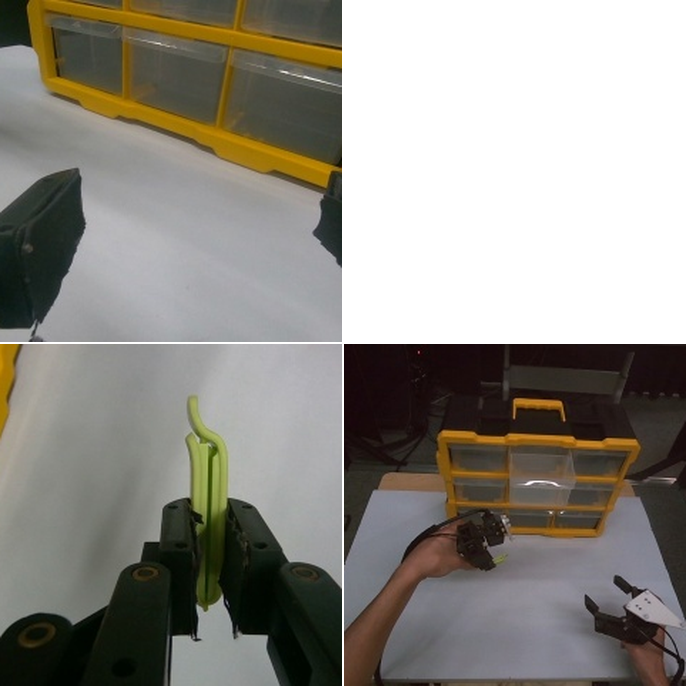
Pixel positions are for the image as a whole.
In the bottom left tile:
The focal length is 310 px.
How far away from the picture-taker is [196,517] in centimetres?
9.3

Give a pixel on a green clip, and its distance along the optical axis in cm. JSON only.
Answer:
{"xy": [205, 497], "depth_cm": 8.9}

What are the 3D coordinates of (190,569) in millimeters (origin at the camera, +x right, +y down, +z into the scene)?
(5, 14, 76)

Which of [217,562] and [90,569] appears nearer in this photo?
[217,562]

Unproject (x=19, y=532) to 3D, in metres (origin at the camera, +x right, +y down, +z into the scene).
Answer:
(-0.112, 0.013, 0.230)

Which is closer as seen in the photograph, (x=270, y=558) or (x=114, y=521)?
(x=270, y=558)

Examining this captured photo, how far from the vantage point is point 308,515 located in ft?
0.717

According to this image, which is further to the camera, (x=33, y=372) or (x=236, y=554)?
(x=33, y=372)

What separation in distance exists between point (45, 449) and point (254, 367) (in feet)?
0.530

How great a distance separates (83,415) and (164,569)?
0.184 meters

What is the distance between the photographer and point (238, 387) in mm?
217

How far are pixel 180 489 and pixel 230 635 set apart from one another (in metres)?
0.113

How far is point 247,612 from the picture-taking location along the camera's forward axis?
78 mm

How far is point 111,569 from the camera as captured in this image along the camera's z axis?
0.228 metres

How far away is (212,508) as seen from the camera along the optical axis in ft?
0.300

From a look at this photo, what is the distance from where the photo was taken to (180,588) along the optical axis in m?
0.077

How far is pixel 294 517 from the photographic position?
0.719 ft

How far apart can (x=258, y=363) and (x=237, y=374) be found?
0.055ft
